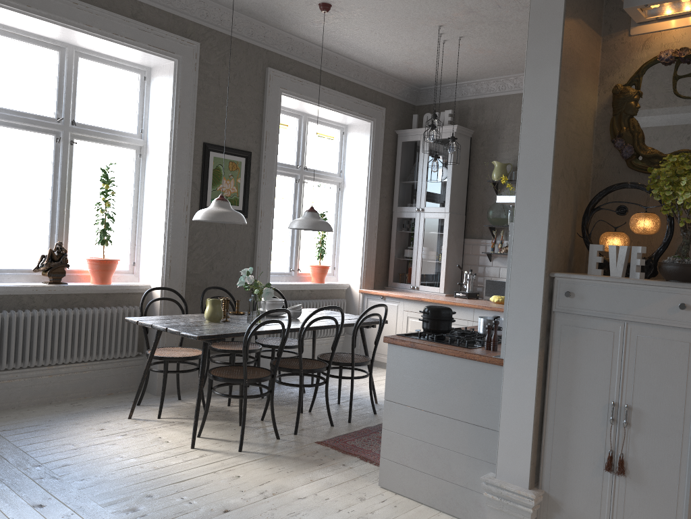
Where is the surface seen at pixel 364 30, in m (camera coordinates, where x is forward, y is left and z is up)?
(5.41, 0.06, 2.07)

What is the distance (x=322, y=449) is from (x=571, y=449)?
1.80 m

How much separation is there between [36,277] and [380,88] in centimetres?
413

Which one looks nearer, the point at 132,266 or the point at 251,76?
the point at 132,266

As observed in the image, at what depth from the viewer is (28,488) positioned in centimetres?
306

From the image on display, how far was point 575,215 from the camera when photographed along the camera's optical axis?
2946 mm

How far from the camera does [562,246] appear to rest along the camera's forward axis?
2.84m

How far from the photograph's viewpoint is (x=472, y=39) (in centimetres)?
547

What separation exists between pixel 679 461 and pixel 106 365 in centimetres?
417

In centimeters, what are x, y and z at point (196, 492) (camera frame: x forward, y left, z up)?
(315, 92, -123)

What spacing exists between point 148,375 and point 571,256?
3331 mm

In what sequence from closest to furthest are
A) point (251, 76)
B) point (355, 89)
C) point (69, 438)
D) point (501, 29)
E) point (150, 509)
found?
point (150, 509)
point (69, 438)
point (501, 29)
point (251, 76)
point (355, 89)

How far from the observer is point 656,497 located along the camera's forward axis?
2.44 m

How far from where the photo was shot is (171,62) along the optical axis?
4960 mm

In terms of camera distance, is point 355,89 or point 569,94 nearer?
point 569,94

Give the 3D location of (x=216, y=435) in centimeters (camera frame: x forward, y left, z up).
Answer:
(407, 106, -120)

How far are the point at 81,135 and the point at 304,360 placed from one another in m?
2.54

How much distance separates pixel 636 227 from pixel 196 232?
3.69 meters

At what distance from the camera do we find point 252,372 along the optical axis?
409cm

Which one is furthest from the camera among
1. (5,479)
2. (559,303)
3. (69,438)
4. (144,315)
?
(144,315)

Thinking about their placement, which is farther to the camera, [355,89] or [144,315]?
[355,89]

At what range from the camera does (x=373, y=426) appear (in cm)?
451

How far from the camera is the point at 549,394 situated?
2743 millimetres
